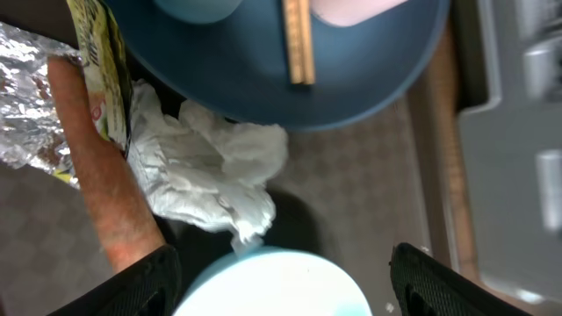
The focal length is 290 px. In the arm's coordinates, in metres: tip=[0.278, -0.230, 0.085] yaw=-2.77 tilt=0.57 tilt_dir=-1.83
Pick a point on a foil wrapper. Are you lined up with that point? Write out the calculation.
Foil wrapper: at (33, 146)
Going straight down, the gripper lands at: (245, 225)
Offset right in the picture: about -0.100 m
Offset up in the picture: about 0.039 m
Picture right, in the arm's axes = (cos(yaw), sin(yaw)) = (cos(-2.77), sin(-2.77)) = (-0.932, -0.363)
Picture up, in the arm's axes = (-sin(yaw), cos(yaw)) = (0.363, -0.932)
Move = offset right * picture right + offset up * picture up = -0.100 * (-0.932, -0.363) + 0.039 * (0.363, -0.932) = (0.107, 0.000) m
Target = tip + move = (0.278, -0.230) + (0.107, 0.000) = (0.385, -0.230) m
Distance to move = sqrt(0.107^2 + 0.000^2) = 0.107 m
Lined up (within 0.02 m)? 0.107 >= 0.02, so no
